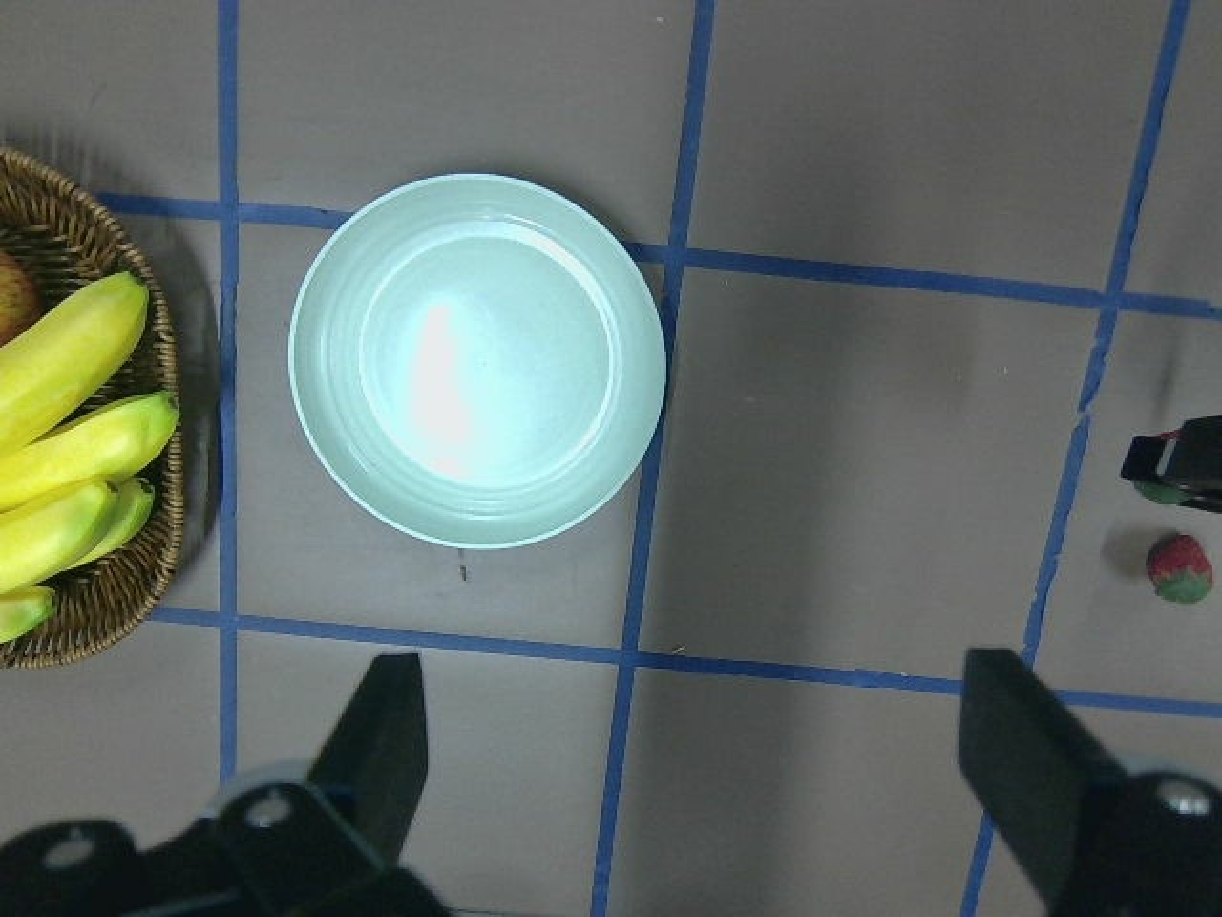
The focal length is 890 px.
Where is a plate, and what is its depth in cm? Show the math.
Pixel: (478, 358)
Opposite edges: (289, 361), (665, 361)
Size in the image = 665 - 289 = 376 px
True size ~ 19.5 cm
Distance from the camera = focal length * true size / size in the image = 890 * 19.5 / 376 = 46.2 cm
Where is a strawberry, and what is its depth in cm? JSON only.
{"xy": [1177, 568], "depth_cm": 49.4}
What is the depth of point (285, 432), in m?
0.494
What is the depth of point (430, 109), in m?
0.454
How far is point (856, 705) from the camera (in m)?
0.537
